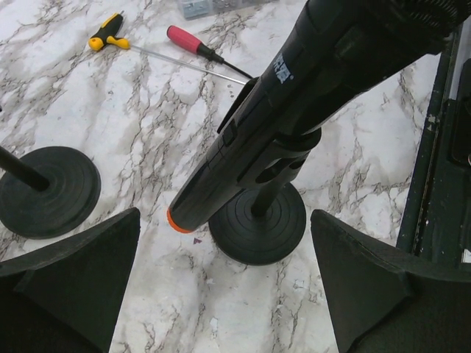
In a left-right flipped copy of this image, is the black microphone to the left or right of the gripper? left
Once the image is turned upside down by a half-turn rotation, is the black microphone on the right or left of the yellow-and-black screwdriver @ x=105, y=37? left
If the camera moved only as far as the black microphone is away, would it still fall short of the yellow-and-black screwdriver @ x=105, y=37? yes
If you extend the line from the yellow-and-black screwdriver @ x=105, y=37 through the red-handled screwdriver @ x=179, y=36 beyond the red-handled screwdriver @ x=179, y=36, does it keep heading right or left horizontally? right
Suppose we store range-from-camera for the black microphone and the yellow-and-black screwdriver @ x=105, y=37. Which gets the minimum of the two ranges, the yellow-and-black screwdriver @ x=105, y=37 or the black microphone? the black microphone
